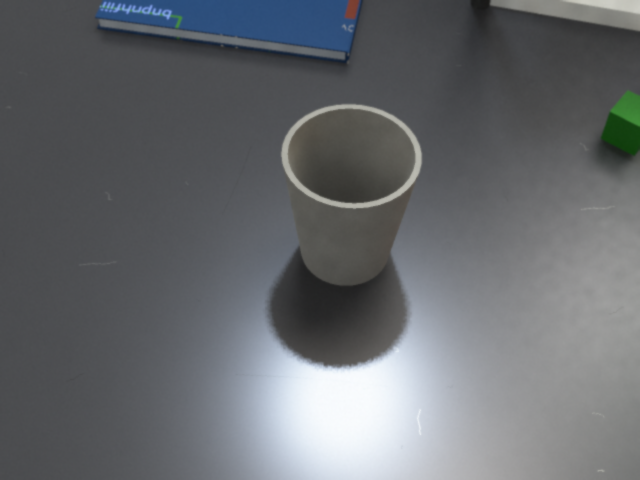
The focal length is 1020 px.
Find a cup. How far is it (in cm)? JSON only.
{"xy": [349, 172], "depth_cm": 54.6}
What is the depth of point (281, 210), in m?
0.575
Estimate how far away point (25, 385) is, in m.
0.503
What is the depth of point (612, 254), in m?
0.561
